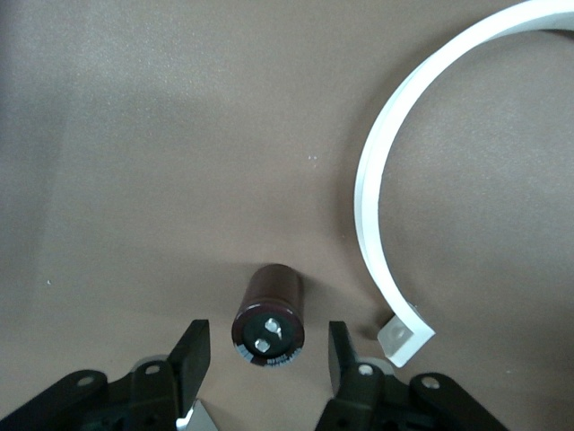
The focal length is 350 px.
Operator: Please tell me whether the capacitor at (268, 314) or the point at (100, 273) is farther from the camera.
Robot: The point at (100, 273).
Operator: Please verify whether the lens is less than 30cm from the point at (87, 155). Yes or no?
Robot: Yes.
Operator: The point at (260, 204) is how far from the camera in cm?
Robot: 17.7cm.
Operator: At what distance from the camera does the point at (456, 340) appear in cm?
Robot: 18.8cm.
